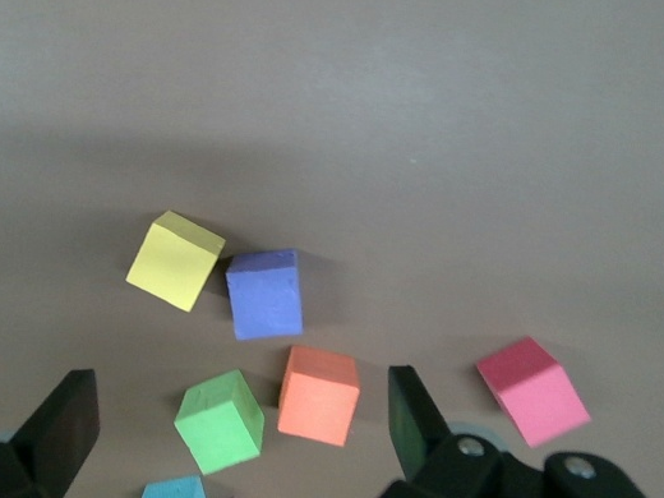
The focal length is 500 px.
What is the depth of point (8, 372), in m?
0.512
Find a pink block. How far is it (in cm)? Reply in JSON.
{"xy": [530, 383], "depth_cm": 42.8}
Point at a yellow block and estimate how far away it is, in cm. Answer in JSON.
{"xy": [175, 261], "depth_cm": 42.4}
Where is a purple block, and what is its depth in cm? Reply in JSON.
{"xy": [263, 280], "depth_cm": 42.3}
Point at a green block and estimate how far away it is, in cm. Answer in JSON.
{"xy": [220, 420], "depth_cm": 44.6}
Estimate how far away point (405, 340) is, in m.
0.487
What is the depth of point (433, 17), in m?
0.438
